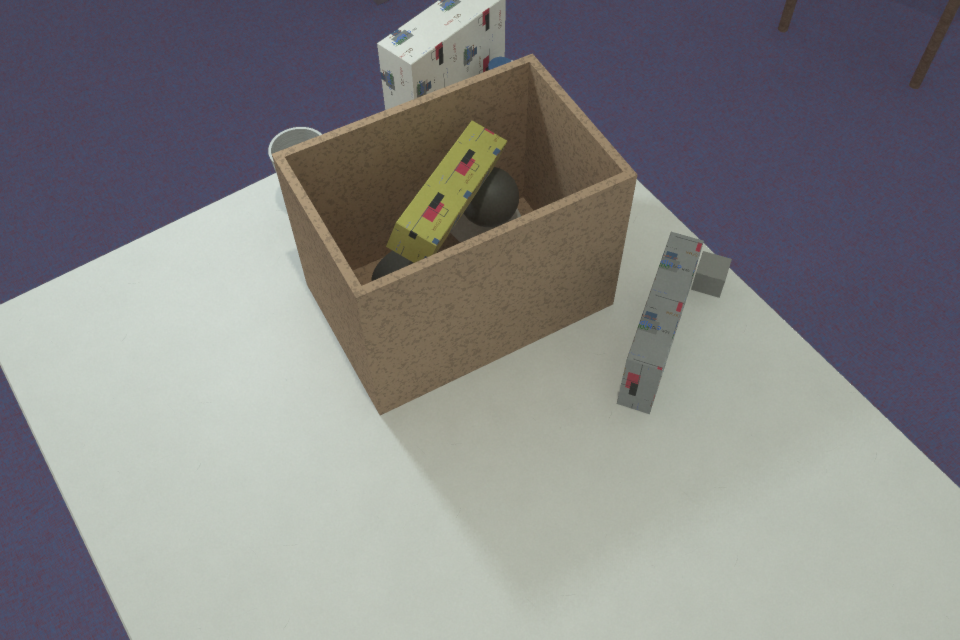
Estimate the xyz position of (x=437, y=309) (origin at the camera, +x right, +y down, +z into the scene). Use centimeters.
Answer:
(-4.1, -1.0, 93.1)

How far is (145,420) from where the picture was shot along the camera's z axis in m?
1.032

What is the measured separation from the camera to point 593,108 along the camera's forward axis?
2.475 meters

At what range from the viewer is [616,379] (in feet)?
3.461

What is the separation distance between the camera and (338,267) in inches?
34.20

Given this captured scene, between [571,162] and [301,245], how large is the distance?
0.304m

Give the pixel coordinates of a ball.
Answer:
(494, 200)

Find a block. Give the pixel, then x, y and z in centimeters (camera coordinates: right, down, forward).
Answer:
(711, 274), at (26.4, -5.2, 109.2)

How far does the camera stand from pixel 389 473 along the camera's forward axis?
99.4cm

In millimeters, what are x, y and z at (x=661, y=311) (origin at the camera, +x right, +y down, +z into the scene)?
(188, -9, 992)

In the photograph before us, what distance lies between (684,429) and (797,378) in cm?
14.6

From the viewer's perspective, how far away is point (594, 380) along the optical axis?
3.459 feet

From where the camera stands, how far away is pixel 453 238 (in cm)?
116.4

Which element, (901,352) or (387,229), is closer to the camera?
(387,229)

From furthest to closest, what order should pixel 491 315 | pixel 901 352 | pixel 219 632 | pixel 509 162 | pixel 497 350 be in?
pixel 901 352 → pixel 509 162 → pixel 497 350 → pixel 491 315 → pixel 219 632

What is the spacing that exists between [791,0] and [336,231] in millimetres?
1931

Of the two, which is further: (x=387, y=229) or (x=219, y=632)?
(x=387, y=229)

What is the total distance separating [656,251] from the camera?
115.4 centimetres

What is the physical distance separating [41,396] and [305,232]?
0.361 meters
